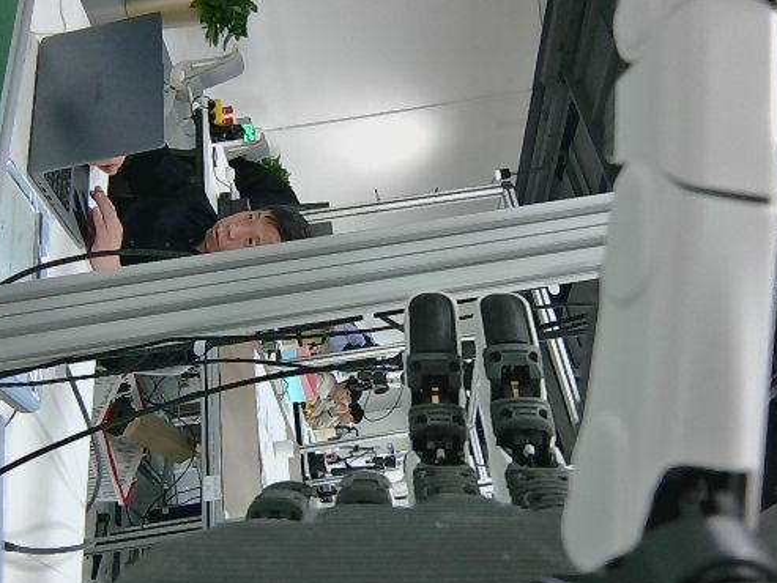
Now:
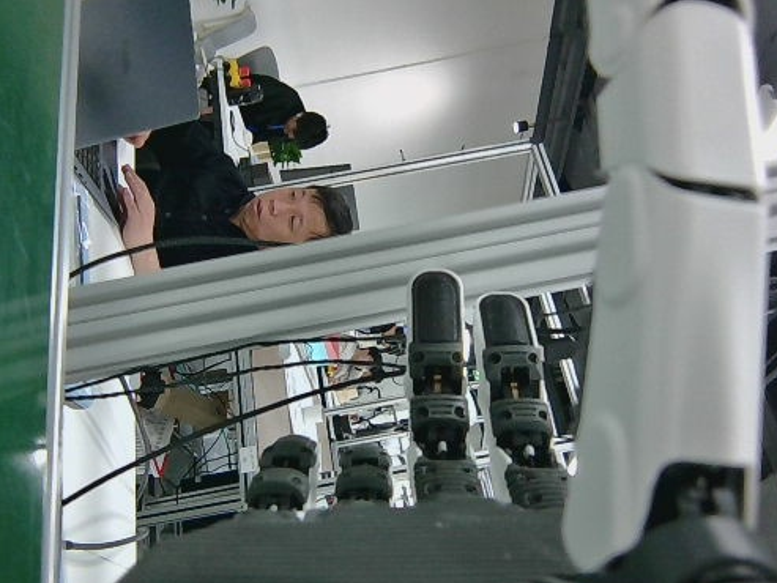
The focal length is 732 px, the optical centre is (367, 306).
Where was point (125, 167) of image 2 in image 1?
[95, 189]
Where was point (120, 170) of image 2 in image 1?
[90, 193]
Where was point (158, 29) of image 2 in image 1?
[130, 63]
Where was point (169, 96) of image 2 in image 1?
[139, 125]
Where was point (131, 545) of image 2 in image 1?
[76, 555]
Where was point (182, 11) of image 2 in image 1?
[154, 48]
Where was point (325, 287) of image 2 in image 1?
[238, 289]
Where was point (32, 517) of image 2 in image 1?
out of view
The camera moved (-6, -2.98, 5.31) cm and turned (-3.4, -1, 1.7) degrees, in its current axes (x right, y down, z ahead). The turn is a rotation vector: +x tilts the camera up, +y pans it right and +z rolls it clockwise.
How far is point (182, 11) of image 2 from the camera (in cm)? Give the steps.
Same point in image 1: (154, 48)
Lens distortion: small
With the camera's turn undone = (154, 48) rotated by (3.4, 1, -1.7) degrees = (155, 6)
Shift in x = 155 - 182 = -27 px
Pixels from centre = 155 - 367 = -212 px
Depth = (focal length * move right - pixels from centre * move ahead) / shift = (732 * (-6) - (-212) * 5.31) / (-27) = (-4392 - (-1125.72)) / (-27) = -3266.28 / (-27) = 121.0 cm
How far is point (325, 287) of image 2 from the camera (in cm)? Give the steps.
Same point in image 1: (238, 289)
Lens distortion: small
With the camera's turn undone = (238, 289) rotated by (3.4, 1, -1.7) degrees = (250, 249)
Shift in x = 250 - 325 = -75 px
Pixels from centre = 250 - 367 = -117 px
Depth = (focal length * move right - pixels from centre * move ahead) / shift = (732 * (-6) - (-117) * 5.31) / (-75) = (-4392 - (-621.27)) / (-75) = -3770.73 / (-75) = 50.3 cm
